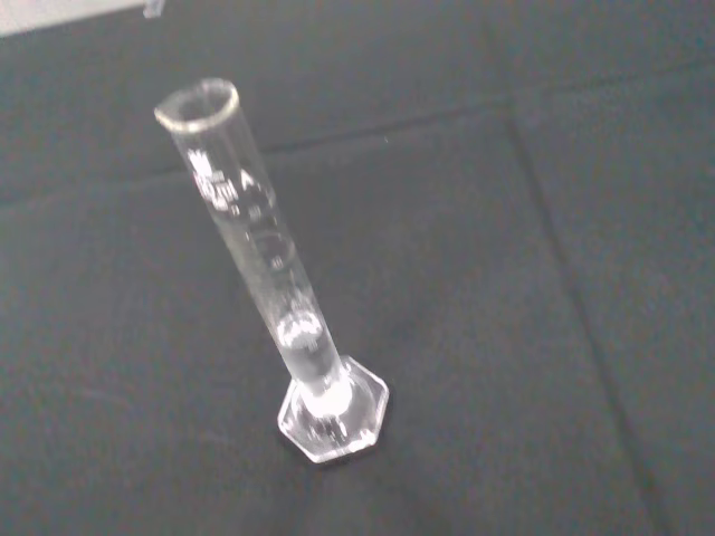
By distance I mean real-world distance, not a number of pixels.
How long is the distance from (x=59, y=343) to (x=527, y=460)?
0.309 metres

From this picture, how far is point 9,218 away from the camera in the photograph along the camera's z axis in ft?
1.854

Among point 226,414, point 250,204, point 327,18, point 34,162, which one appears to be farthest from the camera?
point 327,18

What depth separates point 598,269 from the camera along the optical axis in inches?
16.01

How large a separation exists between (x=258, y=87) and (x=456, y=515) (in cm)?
43.7

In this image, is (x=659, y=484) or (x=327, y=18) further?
(x=327, y=18)

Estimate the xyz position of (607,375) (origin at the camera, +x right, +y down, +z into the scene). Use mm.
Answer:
(129, 56, 358)

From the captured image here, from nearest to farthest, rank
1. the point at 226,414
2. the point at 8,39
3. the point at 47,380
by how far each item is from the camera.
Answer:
the point at 226,414
the point at 47,380
the point at 8,39

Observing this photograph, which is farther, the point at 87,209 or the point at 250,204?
the point at 87,209

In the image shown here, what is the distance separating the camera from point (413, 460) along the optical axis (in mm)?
348

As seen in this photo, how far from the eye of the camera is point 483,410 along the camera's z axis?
35.9 cm

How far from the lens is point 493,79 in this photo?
0.561m

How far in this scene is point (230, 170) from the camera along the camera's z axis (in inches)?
9.59

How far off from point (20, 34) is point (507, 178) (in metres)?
0.646

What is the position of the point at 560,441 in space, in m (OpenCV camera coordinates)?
(0.099, 0.085, 0.339)

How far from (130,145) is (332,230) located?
0.775ft

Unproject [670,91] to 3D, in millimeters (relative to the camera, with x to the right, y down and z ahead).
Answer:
(228, -131, 506)

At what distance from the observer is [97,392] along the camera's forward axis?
1.381 ft

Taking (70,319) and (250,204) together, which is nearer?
(250,204)

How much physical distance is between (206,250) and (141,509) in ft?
0.622

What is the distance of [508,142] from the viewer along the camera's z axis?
0.503 metres

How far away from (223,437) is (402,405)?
101mm

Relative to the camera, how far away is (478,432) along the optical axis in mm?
351
